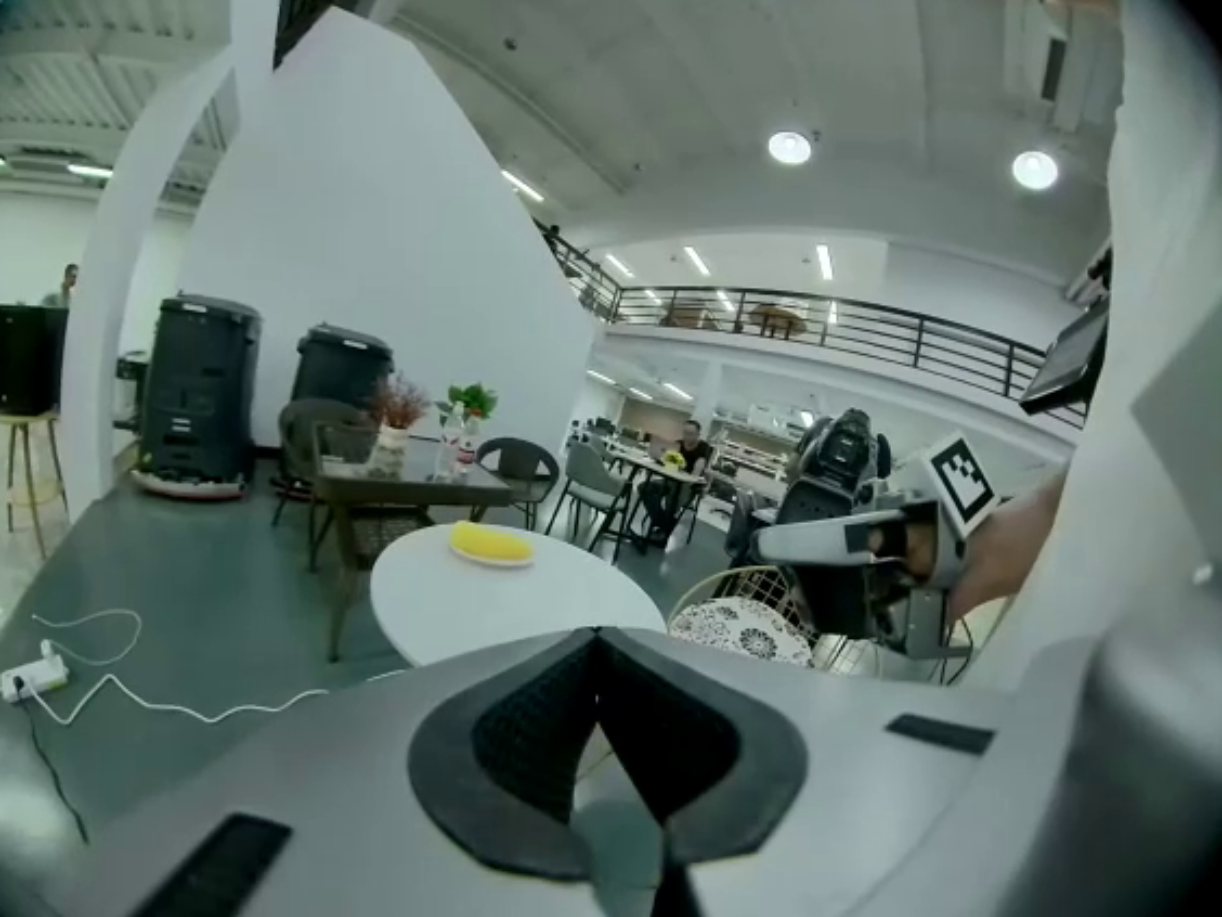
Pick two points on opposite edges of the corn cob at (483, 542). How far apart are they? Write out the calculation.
Physical size ≈ 15.6 cm
Opposite edges: (451, 531), (529, 558)
Apparent size = √((529 - 451)² + (558 - 531)²) = 83 px
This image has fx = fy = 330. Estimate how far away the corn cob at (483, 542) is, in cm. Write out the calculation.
Distance from the camera = focal length × physical size / apparent size = 330 × 15.6 / 83 = 62.0 cm
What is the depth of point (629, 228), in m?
5.088
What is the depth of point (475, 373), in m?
2.866
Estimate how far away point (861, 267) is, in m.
3.644
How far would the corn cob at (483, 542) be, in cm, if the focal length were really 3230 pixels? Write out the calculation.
Distance from the camera = focal length × physical size / apparent size = 3230 × 15.6 / 83 = 607.1 cm
